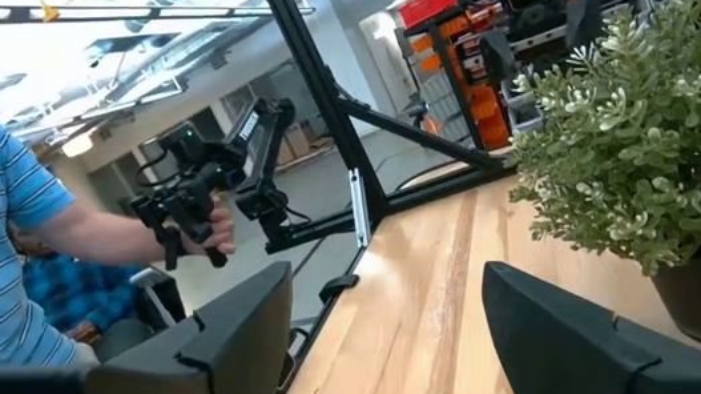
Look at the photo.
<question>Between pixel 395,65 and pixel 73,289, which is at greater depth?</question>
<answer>pixel 395,65</answer>
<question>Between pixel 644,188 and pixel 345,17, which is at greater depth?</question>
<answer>pixel 345,17</answer>
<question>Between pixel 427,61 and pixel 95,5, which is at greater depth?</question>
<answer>pixel 95,5</answer>
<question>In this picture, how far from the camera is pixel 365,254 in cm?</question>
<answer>70</answer>
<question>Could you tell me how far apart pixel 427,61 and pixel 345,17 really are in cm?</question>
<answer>267</answer>
